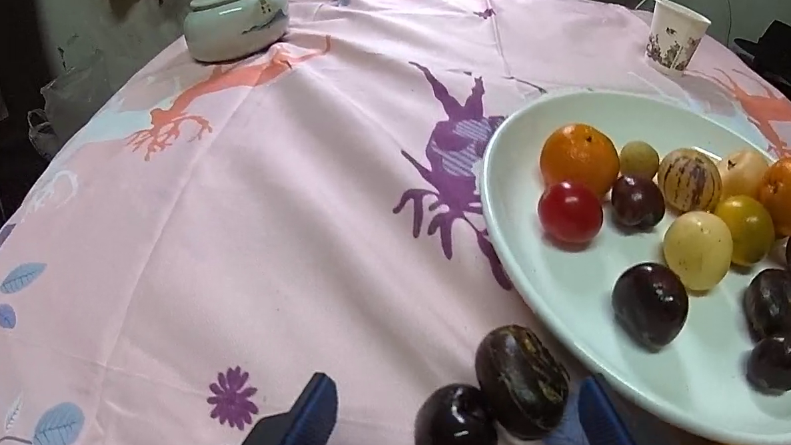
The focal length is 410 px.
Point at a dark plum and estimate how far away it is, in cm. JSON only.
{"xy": [454, 423], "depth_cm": 12.3}
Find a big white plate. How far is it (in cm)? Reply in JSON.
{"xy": [695, 384], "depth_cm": 15.2}
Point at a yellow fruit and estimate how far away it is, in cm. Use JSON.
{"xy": [747, 218], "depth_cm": 18.0}
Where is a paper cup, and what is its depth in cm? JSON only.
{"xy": [676, 32], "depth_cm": 35.0}
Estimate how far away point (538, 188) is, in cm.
21.9
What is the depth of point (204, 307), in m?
0.170
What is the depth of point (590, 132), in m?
0.205
